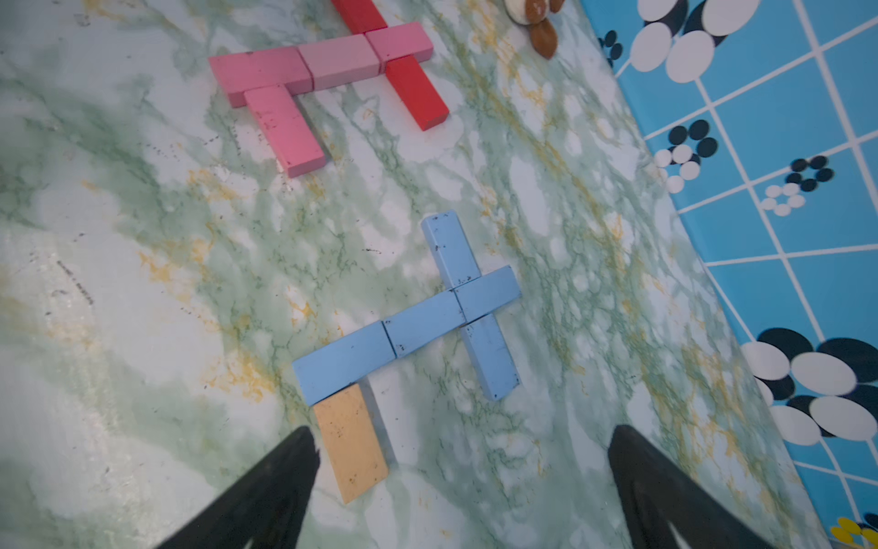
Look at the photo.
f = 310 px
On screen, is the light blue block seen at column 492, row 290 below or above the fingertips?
above
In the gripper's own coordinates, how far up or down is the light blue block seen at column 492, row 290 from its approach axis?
down 4.6cm
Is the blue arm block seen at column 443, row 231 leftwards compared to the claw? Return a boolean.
true
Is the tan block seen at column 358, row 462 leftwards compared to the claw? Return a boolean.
true
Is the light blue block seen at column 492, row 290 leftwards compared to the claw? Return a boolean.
false
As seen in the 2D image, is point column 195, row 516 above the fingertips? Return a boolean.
false
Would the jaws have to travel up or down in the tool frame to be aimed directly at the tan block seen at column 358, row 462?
down
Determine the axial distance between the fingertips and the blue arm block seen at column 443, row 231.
approx. 18.3cm
